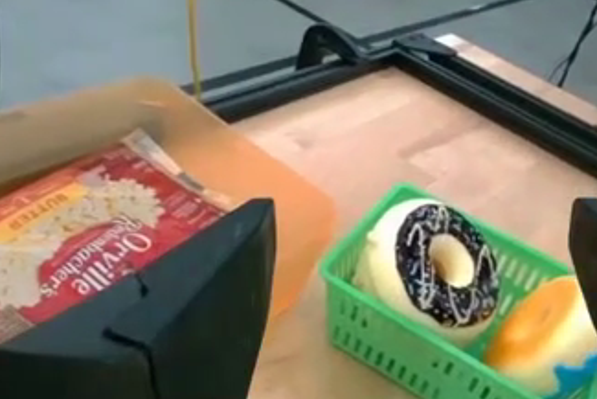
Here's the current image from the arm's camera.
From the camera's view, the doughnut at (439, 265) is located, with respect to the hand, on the right.
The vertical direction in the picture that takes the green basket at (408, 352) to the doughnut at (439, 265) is up.
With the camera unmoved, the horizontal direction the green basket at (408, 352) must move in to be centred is left.
